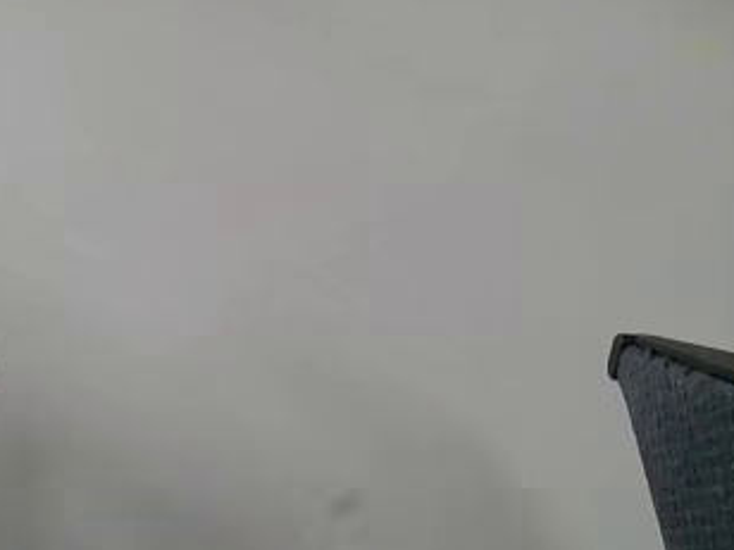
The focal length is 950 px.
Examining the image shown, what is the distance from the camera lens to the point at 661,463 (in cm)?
9.9

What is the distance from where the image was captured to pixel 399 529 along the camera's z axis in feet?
0.456

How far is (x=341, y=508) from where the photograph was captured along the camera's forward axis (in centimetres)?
14.0

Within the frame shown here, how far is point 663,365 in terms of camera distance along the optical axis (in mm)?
98

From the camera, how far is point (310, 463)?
14.4cm
